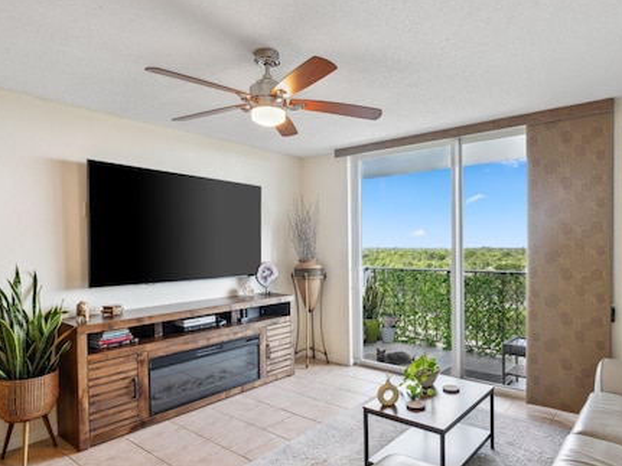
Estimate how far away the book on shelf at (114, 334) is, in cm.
301.3
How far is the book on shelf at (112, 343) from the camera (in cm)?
296.7
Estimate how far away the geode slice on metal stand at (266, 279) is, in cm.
444.9
